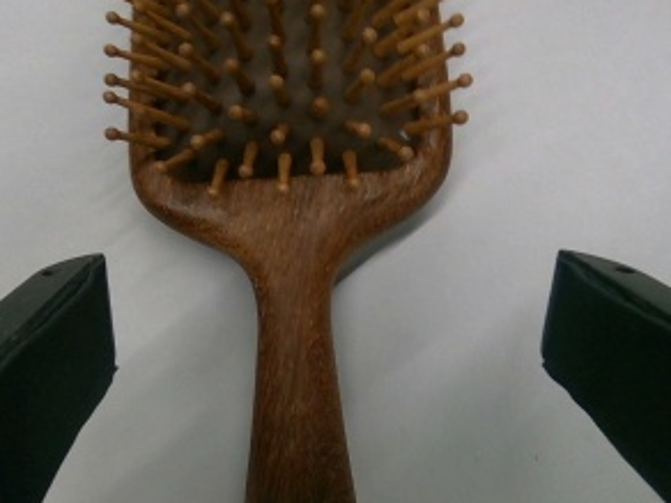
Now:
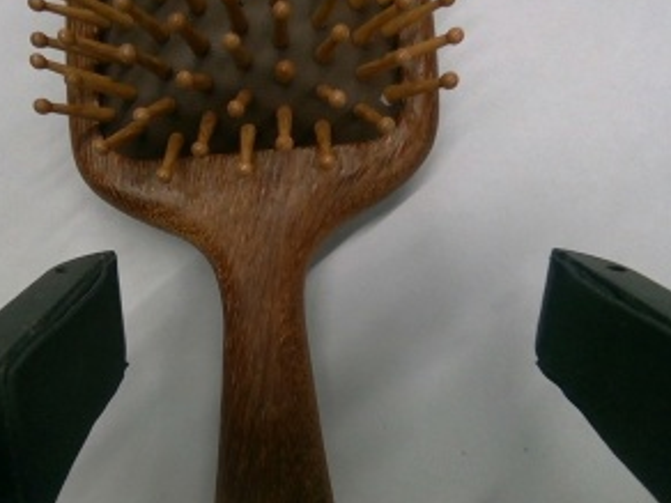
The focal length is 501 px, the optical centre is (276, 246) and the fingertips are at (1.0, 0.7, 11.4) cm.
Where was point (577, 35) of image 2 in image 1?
[577, 83]
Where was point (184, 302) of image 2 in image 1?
[223, 312]
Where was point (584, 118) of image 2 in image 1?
[586, 155]
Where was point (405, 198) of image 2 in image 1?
[423, 222]
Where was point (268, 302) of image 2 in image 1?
[299, 309]
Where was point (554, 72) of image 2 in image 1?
[557, 115]
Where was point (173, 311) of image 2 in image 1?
[212, 320]
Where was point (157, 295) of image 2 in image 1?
[199, 306]
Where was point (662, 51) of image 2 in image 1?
[655, 98]
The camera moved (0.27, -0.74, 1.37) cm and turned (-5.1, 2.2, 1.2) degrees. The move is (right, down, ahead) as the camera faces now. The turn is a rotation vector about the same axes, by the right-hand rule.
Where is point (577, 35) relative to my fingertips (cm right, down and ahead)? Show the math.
Same point in image 1: (577, 83)
Lens distortion: small
With the camera's turn undone = (577, 83) rotated by (5.1, -2.2, -1.2) degrees = (557, 30)
Disparity in x = 557 - 577 = -20 px
Pixels from centre = 557 - 276 = 281 px
Depth = (focal length * move right - pixels from centre * move ahead) / disparity = (501 * 0.27 - 281 * 1.37) / (-20) = (135.27 - 384.97) / (-20) = -249.7 / (-20) = 12.5 cm
Right of the camera = (x - centre x) * depth / focal length = (577 - 276) * 12.5 / 501 = 7.5 cm
Down from the camera = (y - centre y) * depth / focal length = (35 - 246) * 12.5 / 501 = -5.3 cm
From the fingertips = (right, down, depth) - fingertips = (7.5, -5.3, 12.5) - (1.0, 0.7, 11.4) = (6.5, -6.0, 1.1) cm
Between the fingers? no
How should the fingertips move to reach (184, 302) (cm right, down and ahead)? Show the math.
Same point in image 1: (223, 312)
Lens distortion: small
With the camera's turn undone = (223, 312) rotated by (5.1, -2.2, -1.2) degrees = (205, 269)
Disparity in y = 269 - 302 = -33 px
Pixels from centre = 269 - 246 = 23 px
Depth = (focal length * move down - pixels from centre * move ahead) / disparity = (501 * (-0.74) - 23 * 1.37) / (-33) = (-370.74 - 31.51) / (-33) = -402.25 / (-33) = 12.2 cm
Right of the camera = (x - centre x) * depth / focal length = (184 - 276) * 12.2 / 501 = -2.2 cm
Down from the camera = (y - centre y) * depth / focal length = (302 - 246) * 12.2 / 501 = 1.4 cm
From the fingertips = (right, down, depth) - fingertips = (-2.2, 1.4, 12.2) - (1.0, 0.7, 11.4) = (-3.2, 0.7, 0.8) cm
Between the fingers? maybe
